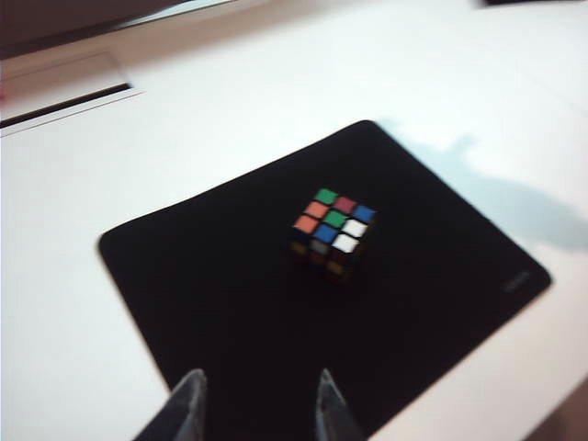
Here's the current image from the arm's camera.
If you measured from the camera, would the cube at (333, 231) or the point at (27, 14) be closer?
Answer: cube at (333, 231)
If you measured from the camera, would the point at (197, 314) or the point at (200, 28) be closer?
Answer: point at (197, 314)
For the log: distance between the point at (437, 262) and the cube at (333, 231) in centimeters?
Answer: 12.8
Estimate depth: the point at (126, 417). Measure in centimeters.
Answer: 32.1
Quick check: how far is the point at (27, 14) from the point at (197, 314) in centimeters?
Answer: 46.1
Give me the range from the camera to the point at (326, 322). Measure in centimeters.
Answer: 37.5
